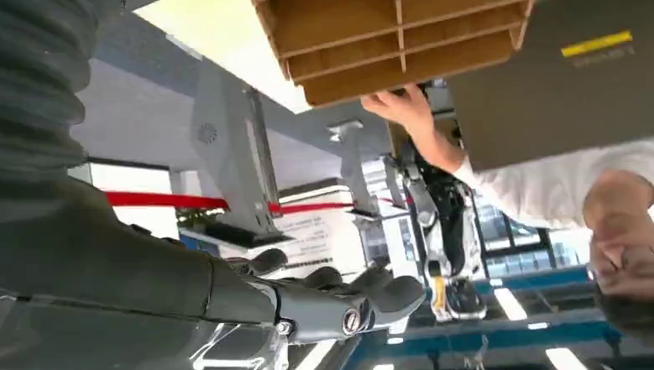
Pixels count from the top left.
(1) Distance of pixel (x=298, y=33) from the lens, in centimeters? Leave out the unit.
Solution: 29.8
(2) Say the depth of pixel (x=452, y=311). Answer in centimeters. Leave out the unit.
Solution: 209.5
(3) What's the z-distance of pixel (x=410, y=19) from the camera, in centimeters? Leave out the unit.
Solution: 28.3
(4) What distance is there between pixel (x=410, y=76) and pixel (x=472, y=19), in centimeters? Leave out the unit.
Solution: 6.7
